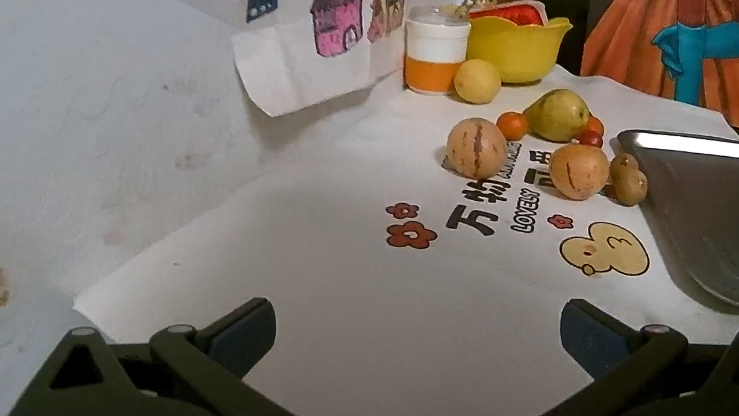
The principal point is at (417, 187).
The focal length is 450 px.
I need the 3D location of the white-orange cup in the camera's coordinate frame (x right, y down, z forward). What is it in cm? [2.3, -17.6, 54.4]
